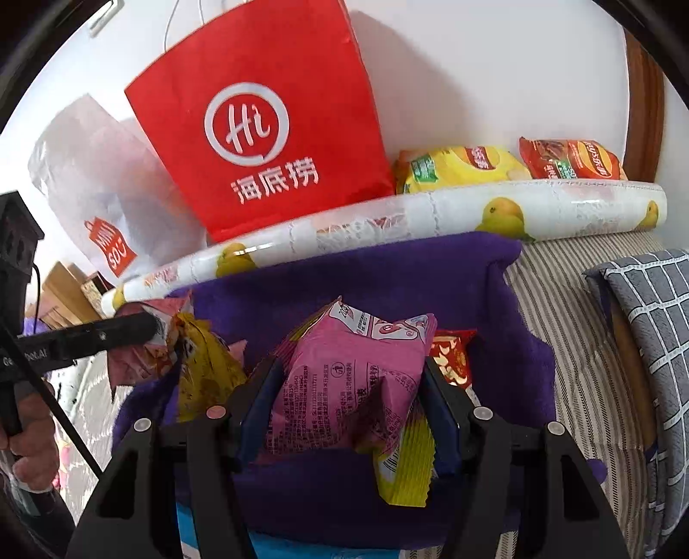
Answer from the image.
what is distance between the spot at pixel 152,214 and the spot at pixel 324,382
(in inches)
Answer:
The distance is about 12.3 inches.
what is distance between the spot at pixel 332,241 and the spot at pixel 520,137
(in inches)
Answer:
The distance is about 12.4 inches.
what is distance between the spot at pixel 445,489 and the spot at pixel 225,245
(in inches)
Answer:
The distance is about 10.6 inches.
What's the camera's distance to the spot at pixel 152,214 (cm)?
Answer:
Somewhere near 25.2 centimeters.
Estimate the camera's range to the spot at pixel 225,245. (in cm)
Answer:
24.1 centimeters.
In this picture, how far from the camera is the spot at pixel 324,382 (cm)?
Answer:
Around 9.4 centimeters.
